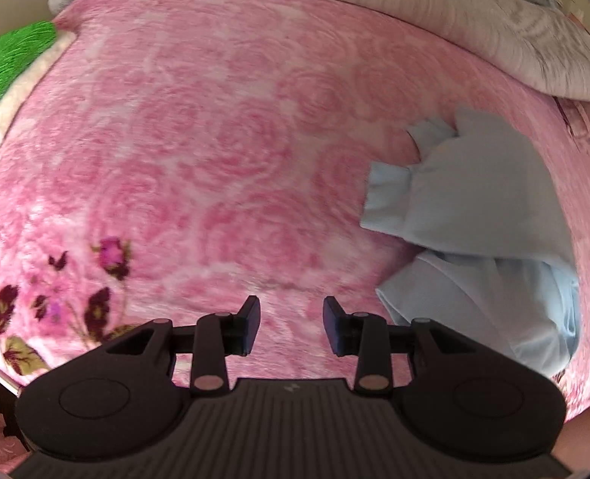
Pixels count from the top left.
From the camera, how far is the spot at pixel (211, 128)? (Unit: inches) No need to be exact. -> 12 inches
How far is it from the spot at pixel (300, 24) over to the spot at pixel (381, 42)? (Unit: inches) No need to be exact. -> 6 inches
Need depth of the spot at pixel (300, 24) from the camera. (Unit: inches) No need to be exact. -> 16 inches
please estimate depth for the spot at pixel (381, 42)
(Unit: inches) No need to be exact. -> 17 inches
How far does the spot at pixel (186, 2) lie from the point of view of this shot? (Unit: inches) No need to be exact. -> 16 inches
